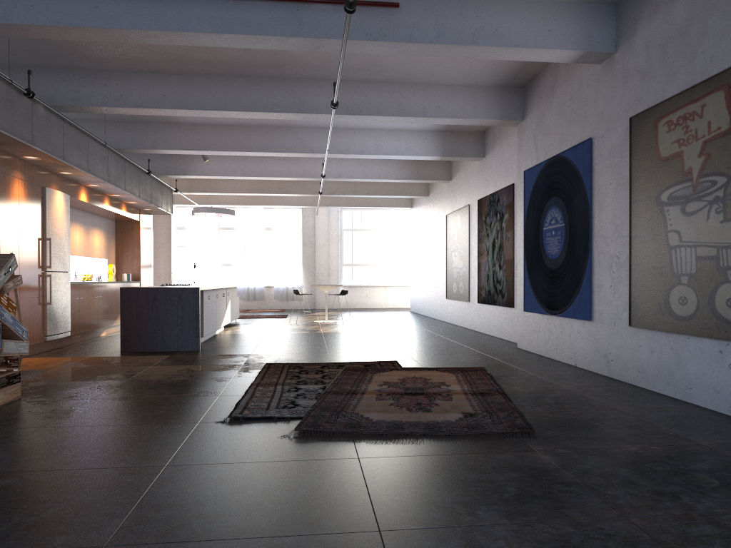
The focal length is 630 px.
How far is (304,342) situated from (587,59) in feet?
20.5

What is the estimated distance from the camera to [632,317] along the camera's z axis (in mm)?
6363

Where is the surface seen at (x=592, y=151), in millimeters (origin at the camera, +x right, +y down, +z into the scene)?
(2300, -1564, 7258)

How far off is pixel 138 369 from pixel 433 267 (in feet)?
36.0

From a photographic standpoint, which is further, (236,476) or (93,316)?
(93,316)

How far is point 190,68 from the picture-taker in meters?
8.65

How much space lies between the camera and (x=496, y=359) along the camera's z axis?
8.43m

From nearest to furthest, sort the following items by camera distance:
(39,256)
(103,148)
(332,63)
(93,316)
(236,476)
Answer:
(236,476), (332,63), (39,256), (103,148), (93,316)

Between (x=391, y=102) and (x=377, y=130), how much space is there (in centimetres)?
290

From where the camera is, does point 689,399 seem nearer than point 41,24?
Yes

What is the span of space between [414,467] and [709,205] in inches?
133

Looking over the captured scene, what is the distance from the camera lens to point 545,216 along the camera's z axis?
869cm

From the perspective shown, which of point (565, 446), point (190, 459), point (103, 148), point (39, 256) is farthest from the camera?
point (103, 148)

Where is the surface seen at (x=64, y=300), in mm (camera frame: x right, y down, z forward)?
(-5138, 203, 9909)

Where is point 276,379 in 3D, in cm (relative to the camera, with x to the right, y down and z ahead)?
(-121, 96, 662)

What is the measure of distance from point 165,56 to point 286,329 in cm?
675

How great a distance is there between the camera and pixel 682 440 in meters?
4.15

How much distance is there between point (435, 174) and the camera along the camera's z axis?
15.3 m

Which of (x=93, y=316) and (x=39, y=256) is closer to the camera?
(x=39, y=256)

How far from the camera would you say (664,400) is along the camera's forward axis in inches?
217

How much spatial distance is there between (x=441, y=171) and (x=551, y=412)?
11.0m

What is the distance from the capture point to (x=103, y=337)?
1186 cm

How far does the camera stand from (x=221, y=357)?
28.4 feet
